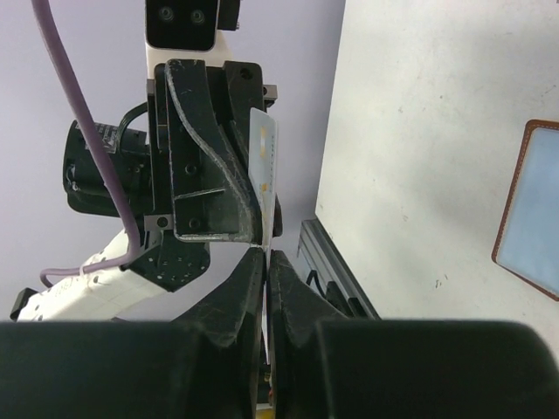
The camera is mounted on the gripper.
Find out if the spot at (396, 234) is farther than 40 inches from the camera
no
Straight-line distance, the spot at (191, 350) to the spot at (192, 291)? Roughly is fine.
Close to 32 inches.
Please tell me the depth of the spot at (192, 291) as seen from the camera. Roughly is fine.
About 32 inches from the camera.
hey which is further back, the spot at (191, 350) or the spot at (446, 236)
the spot at (446, 236)
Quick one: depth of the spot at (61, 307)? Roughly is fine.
That's 15 inches.
